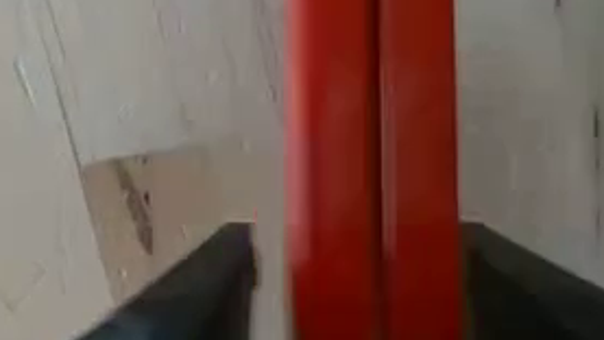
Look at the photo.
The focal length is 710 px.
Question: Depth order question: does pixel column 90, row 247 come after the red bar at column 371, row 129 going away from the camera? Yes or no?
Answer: yes

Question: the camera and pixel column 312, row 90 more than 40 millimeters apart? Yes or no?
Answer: yes

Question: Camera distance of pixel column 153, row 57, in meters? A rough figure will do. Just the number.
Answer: 0.13

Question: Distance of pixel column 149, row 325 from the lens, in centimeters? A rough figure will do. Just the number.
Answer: 7

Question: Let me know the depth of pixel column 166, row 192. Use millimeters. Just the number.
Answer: 132

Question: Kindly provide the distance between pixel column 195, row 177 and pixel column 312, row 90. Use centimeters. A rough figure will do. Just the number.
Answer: 5

